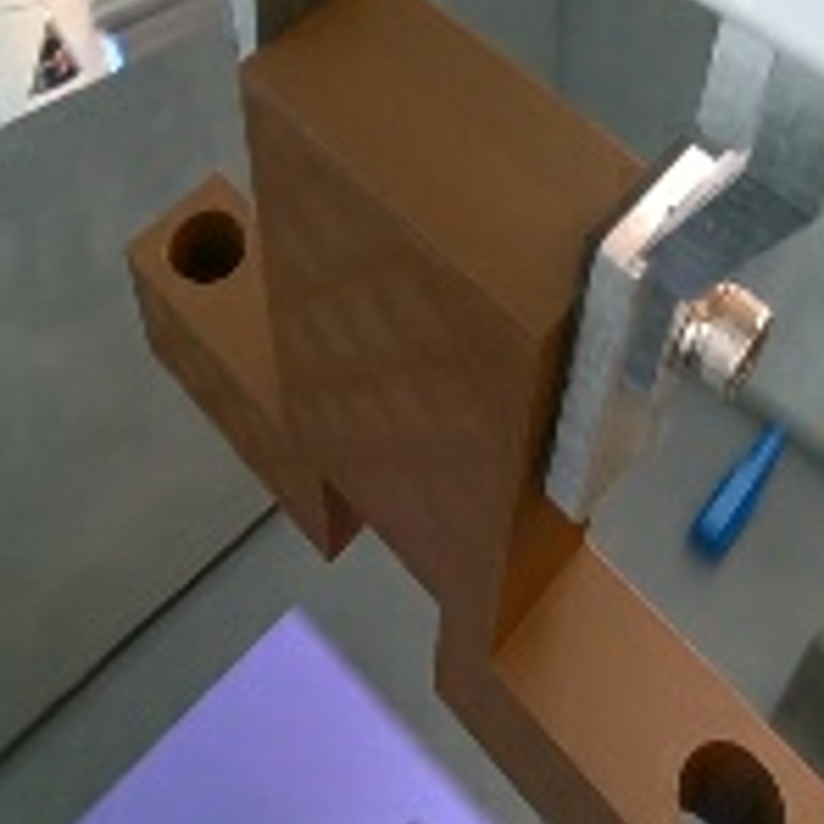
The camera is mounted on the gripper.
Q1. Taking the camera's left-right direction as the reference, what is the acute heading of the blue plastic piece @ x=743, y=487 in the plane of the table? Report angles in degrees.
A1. 47

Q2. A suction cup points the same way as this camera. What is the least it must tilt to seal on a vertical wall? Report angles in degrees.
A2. 42

